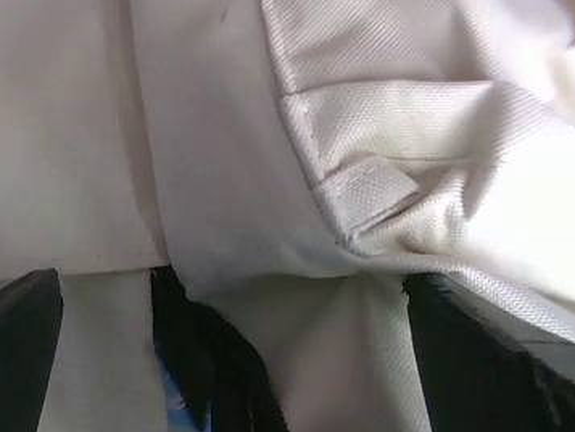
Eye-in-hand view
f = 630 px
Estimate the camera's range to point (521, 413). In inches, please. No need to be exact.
4 in
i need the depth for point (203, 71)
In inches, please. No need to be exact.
6 in
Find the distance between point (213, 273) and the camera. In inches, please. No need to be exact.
6 in
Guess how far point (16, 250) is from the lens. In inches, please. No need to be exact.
6 in
